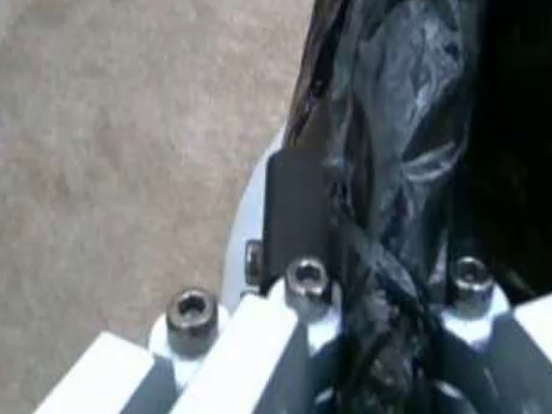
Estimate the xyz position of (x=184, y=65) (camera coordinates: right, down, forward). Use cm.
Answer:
(-10.4, -12.2, 66.2)

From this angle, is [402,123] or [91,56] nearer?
[402,123]

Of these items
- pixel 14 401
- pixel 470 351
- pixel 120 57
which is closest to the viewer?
pixel 470 351

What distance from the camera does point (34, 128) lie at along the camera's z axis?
573 millimetres

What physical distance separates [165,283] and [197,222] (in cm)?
6.1

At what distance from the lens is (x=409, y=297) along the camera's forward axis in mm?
93

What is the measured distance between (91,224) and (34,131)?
0.313 feet

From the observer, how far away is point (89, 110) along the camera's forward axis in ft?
1.971

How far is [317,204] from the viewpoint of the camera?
0.111 metres

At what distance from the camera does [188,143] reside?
620mm

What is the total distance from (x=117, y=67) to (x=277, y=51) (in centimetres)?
19.4

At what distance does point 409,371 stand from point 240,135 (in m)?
0.563

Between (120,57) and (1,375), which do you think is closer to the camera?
(1,375)

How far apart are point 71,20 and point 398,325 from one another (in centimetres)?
62.5

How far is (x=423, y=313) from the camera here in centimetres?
9.3

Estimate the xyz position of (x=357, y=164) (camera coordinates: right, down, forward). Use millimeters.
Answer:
(14, -6, 103)

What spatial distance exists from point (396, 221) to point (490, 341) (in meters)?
0.020

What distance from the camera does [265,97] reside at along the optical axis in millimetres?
677

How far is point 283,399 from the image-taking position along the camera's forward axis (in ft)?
0.269

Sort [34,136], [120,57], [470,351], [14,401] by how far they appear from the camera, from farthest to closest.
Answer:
[120,57]
[34,136]
[14,401]
[470,351]

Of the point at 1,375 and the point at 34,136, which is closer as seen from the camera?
the point at 1,375

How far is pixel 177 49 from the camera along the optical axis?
0.669 metres

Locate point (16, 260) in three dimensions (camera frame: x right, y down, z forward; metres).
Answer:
(-0.224, 0.034, 0.516)
